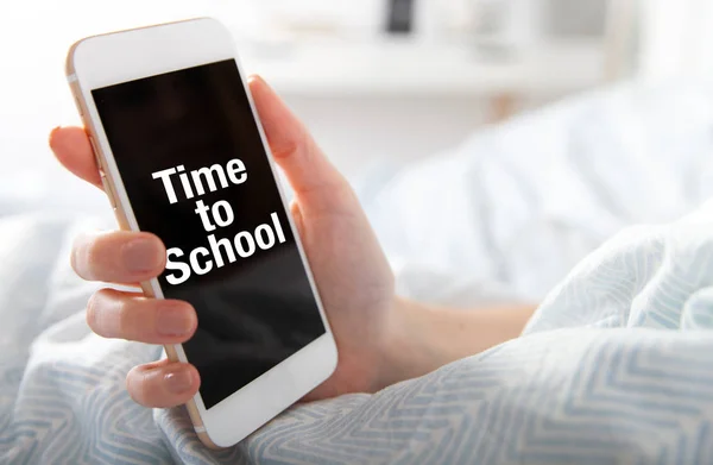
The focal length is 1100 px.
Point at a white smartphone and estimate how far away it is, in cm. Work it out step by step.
Position in the image: (206, 214)
Edge pixels: (138, 29), (281, 410)
Span in the image = √((281 − 138)² + (410 − 29)²) = 407 px
True span ≈ 13.5 cm
Distance = focal length × true span / span in the image = 1100 × 13.5 / 407 = 36.5 cm
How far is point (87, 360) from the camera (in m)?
0.376
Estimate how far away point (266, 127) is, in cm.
39.3
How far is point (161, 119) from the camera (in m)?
0.353
